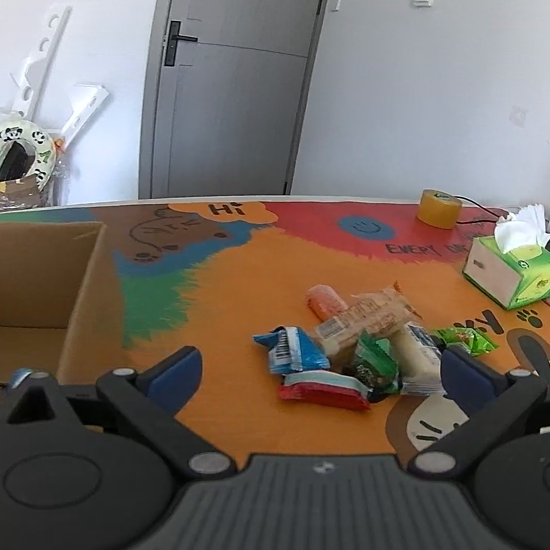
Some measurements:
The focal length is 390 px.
1. Could you tell me how long the red packet is in the real world? Use a full sentence.
The true length of the red packet, not its pixel size, is 6.5 centimeters.
2. From the camera's point of view, is the open cardboard box or the tape roll farther away? Use a full sentence.
Checking the tape roll against the open cardboard box, the farther from the camera turns out to be the tape roll.
